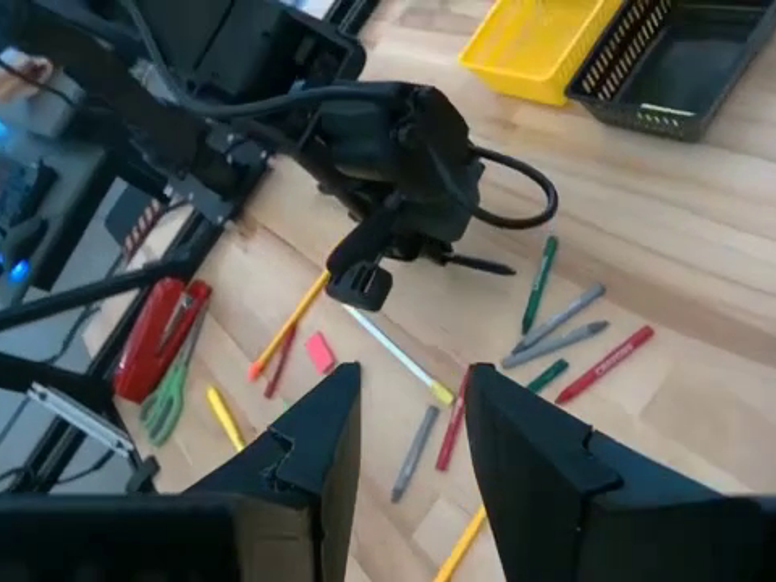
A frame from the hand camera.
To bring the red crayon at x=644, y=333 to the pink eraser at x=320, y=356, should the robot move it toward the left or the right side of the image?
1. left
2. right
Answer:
1.
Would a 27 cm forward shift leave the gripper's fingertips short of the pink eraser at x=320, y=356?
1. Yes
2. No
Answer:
1.
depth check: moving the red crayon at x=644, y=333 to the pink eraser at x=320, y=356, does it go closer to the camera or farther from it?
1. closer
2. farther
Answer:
2.
